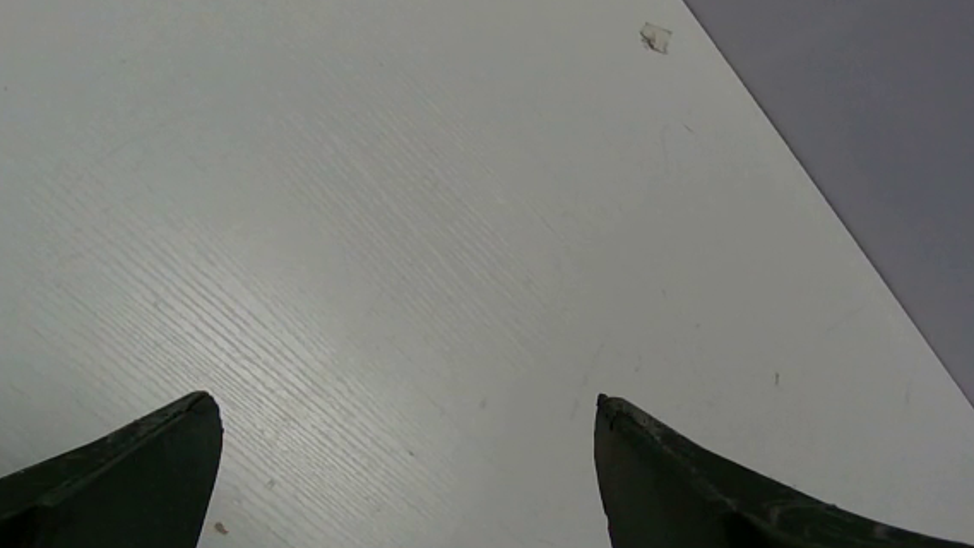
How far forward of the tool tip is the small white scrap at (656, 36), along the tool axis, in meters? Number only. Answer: 0.390
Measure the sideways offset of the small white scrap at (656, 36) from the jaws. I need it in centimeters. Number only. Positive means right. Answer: 16.7
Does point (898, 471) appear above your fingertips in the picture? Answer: no
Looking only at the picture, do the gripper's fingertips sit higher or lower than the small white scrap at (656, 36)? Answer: lower
